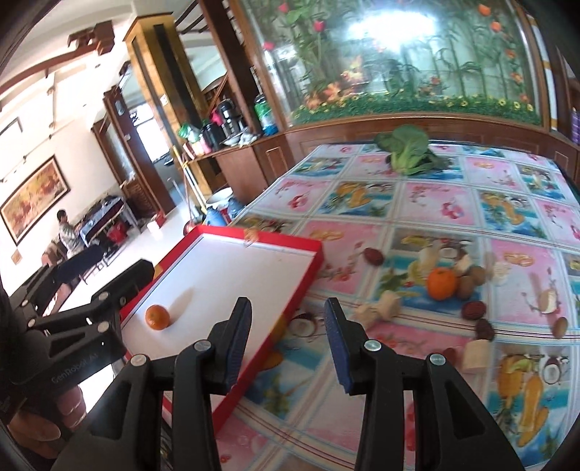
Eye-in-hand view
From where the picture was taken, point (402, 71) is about 88 cm away.
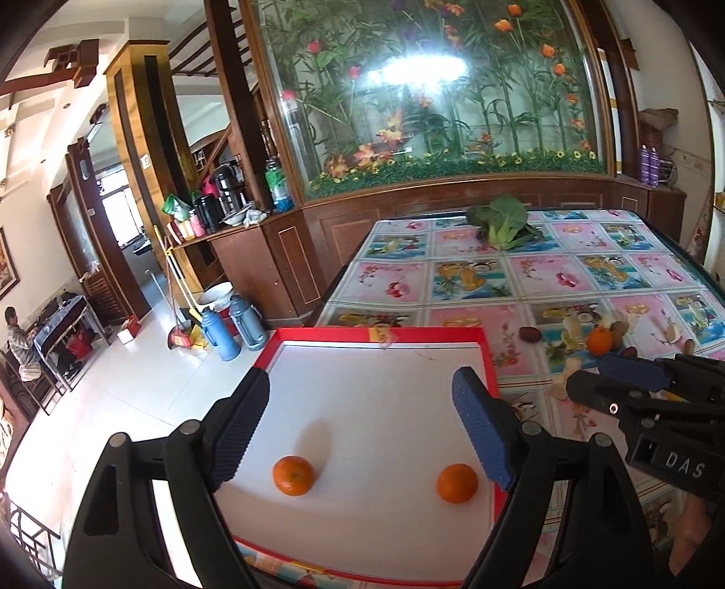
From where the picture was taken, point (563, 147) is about 100 cm away.
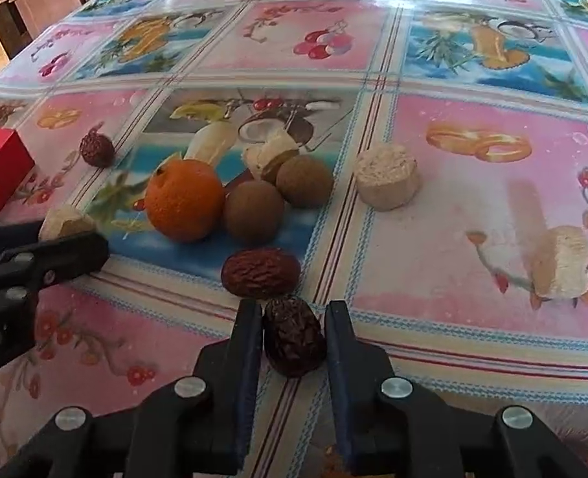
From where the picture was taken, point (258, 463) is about 11 cm away.
